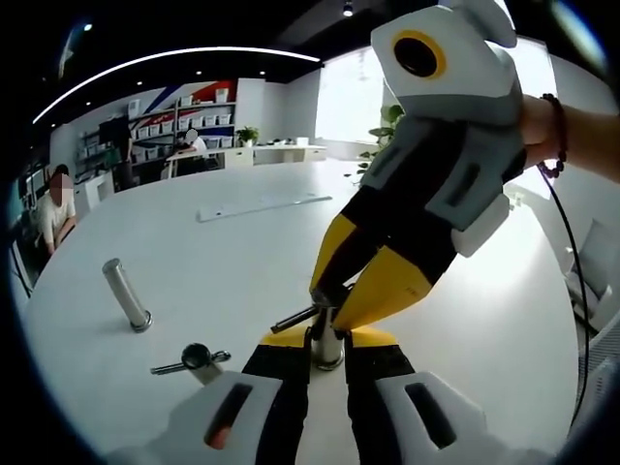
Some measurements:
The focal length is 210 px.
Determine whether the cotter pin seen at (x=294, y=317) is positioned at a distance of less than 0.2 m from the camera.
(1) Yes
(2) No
1
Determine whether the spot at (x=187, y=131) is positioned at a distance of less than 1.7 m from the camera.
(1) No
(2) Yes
1
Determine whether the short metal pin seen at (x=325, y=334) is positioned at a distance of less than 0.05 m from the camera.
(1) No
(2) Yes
1
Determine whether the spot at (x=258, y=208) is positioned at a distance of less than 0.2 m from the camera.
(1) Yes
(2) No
2
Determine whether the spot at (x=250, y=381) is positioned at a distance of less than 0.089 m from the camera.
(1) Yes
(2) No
1
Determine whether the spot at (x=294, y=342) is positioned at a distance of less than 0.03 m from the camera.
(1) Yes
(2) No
2
